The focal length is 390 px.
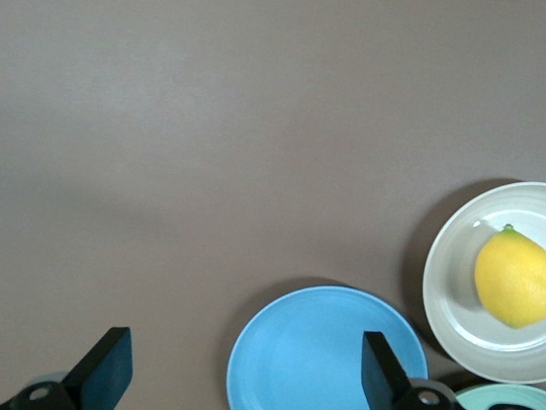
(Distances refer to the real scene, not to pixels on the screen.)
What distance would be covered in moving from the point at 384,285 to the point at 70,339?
334mm

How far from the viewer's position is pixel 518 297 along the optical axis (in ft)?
1.085

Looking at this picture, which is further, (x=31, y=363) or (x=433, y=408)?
(x=31, y=363)

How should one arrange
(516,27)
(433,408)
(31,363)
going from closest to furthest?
(433,408), (516,27), (31,363)

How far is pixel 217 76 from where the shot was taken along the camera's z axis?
0.384 m

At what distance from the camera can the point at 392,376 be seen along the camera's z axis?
117 mm

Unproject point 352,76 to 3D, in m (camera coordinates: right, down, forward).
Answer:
(0.078, -0.126, 0.383)

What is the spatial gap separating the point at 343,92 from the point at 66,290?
0.348 metres

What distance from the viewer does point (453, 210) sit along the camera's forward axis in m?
0.395

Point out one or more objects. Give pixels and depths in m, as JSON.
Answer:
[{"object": "empty blue plate", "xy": [321, 363], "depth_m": 0.406}, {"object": "yellow lemon", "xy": [516, 277], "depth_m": 0.331}]

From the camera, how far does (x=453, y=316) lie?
0.392 metres

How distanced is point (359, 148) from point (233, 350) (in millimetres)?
237

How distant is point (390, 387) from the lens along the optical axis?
11.5 centimetres

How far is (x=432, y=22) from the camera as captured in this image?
37.7 cm

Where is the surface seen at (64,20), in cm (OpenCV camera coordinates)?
(-20.5, -18.1, 38.0)

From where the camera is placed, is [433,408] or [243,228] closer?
[433,408]

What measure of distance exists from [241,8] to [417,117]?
20.3cm

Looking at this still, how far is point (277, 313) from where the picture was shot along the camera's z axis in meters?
0.395
